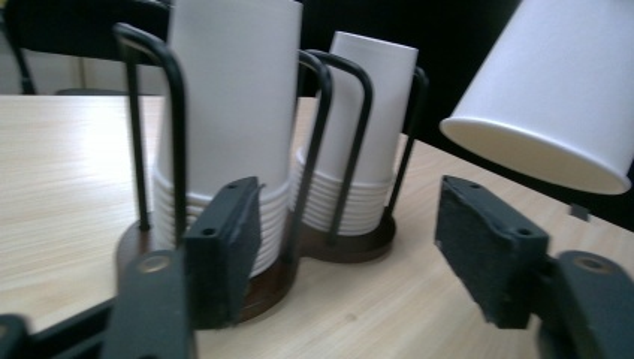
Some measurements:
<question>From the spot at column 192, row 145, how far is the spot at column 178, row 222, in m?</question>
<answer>around 0.033 m</answer>
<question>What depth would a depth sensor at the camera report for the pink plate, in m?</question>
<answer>not in view</answer>
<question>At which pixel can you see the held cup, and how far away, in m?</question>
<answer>column 555, row 97, 0.117 m</answer>
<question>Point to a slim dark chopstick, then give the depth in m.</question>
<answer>no slim dark chopstick in view</answer>
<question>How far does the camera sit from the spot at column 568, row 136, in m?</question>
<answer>around 0.114 m</answer>
